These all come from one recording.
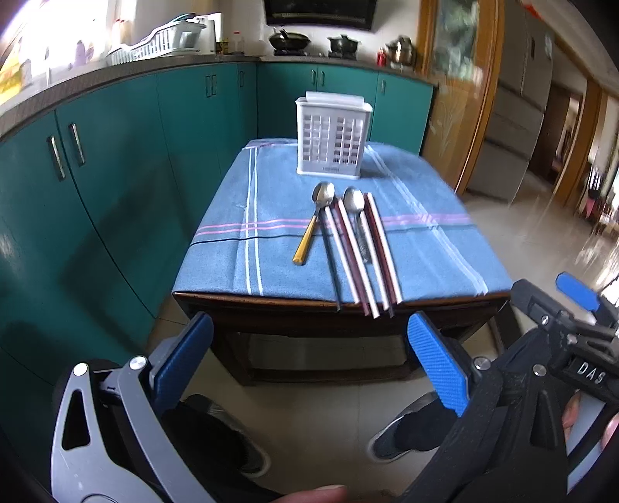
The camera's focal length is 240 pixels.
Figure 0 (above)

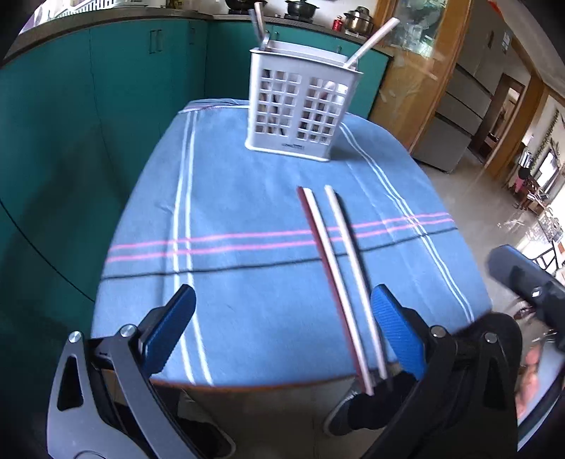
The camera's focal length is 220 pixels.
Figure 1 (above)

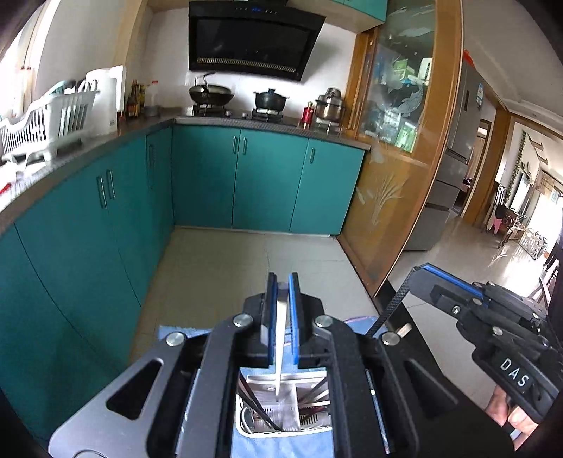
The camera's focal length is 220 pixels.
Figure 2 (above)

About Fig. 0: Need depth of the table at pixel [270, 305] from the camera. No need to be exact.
~26 centimetres
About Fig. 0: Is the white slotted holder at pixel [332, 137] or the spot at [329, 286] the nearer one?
The spot at [329, 286]
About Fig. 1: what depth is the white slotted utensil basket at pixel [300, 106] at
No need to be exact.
~27 centimetres
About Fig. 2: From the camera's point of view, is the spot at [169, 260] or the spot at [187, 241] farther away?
The spot at [187, 241]
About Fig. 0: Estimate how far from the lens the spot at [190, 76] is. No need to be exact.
~63 centimetres
